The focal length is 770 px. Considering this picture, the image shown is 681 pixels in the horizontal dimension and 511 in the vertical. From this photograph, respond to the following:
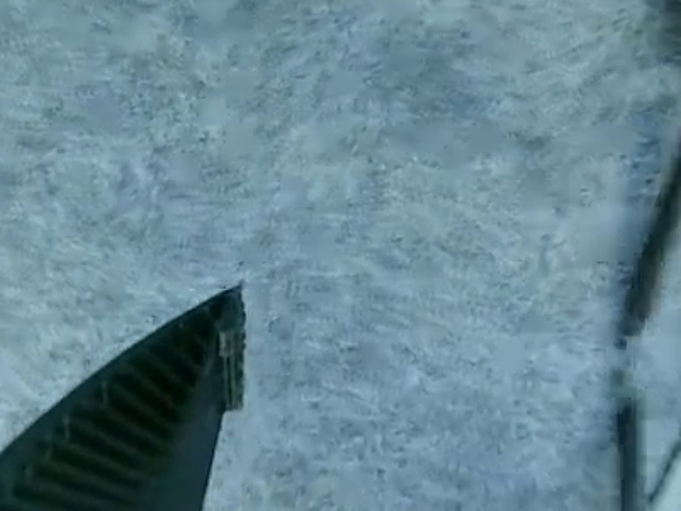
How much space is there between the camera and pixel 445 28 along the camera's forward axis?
0.511ft

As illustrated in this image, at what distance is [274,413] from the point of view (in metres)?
0.189

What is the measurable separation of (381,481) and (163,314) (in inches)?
2.60

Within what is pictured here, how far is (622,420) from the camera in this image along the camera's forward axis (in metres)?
0.178

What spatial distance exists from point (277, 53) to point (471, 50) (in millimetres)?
40

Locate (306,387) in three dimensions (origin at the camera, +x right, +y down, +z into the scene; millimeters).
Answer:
(-8, 32, 185)

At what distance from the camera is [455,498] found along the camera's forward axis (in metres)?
0.189

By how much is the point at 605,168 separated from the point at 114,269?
0.366 ft

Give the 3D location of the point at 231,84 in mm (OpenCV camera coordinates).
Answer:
(-24, -37, 164)

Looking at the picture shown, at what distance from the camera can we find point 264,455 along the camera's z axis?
193 millimetres

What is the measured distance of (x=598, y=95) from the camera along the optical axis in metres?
0.157

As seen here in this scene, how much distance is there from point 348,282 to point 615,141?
63mm

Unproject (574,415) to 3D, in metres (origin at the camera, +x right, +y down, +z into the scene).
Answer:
(0.052, 0.035, 0.179)

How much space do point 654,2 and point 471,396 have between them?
0.091 metres

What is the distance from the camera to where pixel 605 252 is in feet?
0.548

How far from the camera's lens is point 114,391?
103mm

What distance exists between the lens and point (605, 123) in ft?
0.521
